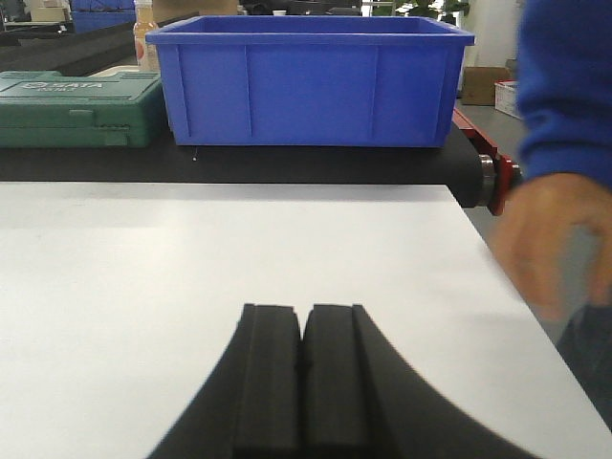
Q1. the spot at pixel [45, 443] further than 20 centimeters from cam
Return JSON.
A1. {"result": true}

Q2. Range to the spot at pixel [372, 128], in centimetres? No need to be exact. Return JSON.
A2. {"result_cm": 74}

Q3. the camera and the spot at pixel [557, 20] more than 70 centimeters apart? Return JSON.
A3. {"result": false}

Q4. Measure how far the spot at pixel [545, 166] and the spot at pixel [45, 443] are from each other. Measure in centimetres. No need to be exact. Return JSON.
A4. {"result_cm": 43}

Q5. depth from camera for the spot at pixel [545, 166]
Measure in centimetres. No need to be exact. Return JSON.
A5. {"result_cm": 41}

